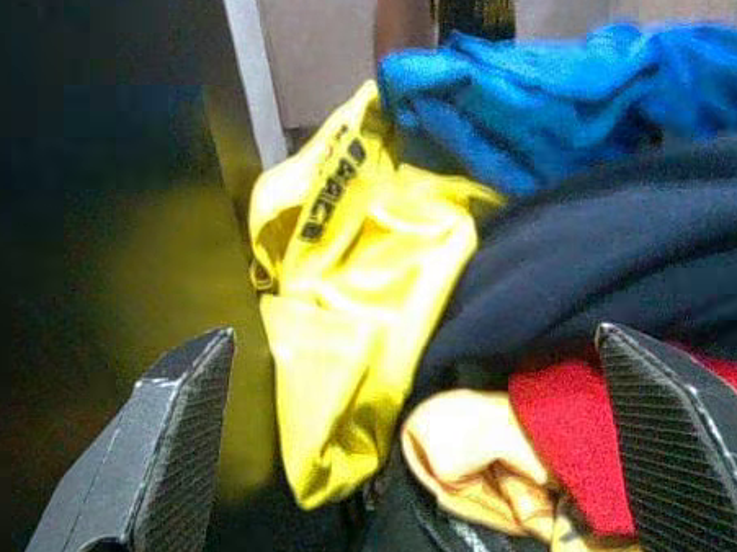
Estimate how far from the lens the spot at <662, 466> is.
The scene depth at the spot at <662, 466> is 9.1 cm.
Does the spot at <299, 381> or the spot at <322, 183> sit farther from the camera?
Of the spot at <299, 381> and the spot at <322, 183>, the one farther from the camera is the spot at <322, 183>.
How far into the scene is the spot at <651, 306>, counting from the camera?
Judging by eye, the spot at <651, 306> is 28.9 cm from the camera.
